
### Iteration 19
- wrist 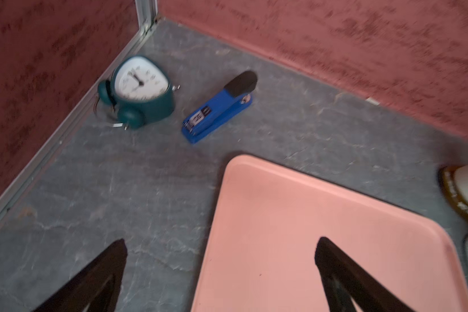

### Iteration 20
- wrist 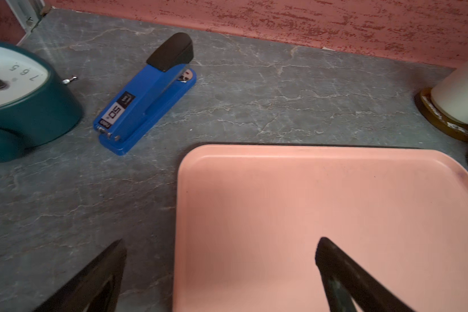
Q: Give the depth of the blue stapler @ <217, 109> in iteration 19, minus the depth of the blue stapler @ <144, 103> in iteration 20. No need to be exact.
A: 4 inches
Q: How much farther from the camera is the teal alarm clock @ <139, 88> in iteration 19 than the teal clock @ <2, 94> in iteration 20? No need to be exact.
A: 4 inches
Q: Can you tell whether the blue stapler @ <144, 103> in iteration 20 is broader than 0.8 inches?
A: yes
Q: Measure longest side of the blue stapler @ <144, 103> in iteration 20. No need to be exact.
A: ~6 inches
